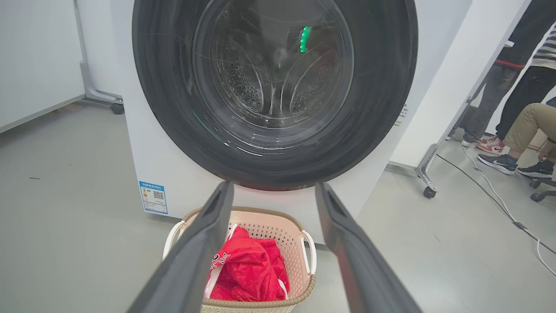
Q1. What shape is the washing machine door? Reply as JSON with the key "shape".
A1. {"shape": "round"}

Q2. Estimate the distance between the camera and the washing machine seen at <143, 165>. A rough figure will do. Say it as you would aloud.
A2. Forty-seven centimetres

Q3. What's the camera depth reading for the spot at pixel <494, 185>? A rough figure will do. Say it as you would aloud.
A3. One hundred thirty-two centimetres

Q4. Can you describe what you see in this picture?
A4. A white front-loading washing machine with a dark round door stands behind a basket holding red cloth, with gripper fingers in the foreground and people's legs off to the right.

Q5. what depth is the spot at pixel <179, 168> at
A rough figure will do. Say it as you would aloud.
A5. Forty-seven centimetres

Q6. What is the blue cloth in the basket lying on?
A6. The cloth is red, not blue.

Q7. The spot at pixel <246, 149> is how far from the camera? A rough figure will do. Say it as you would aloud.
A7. Forty-two centimetres

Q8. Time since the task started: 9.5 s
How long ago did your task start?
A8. 9.5 s ago

